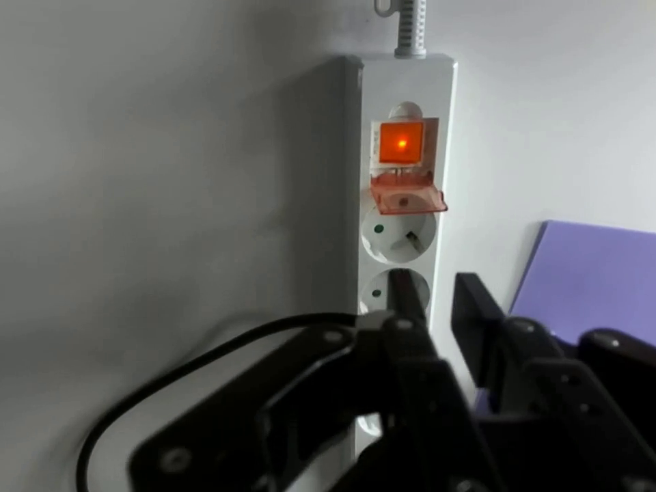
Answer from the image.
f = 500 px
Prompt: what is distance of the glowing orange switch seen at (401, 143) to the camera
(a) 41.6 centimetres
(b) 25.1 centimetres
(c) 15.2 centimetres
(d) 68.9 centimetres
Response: b

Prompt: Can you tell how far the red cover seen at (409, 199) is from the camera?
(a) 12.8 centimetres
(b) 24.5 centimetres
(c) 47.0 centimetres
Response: b

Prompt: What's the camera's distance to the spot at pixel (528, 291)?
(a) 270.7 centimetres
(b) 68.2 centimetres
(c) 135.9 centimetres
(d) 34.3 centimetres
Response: d

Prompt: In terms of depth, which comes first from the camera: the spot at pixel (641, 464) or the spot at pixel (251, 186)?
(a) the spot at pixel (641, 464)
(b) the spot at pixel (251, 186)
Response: a

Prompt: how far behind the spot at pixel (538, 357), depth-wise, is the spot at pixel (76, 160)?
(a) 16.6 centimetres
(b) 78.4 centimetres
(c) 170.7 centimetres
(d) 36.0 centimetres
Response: a

